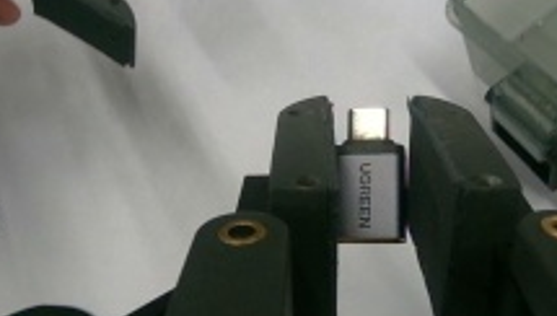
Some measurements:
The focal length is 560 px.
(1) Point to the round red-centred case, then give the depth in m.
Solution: I don't see the round red-centred case anywhere in the frame.
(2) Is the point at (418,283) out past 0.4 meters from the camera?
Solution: no
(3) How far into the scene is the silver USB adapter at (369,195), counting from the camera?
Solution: Depth: 0.095 meters.
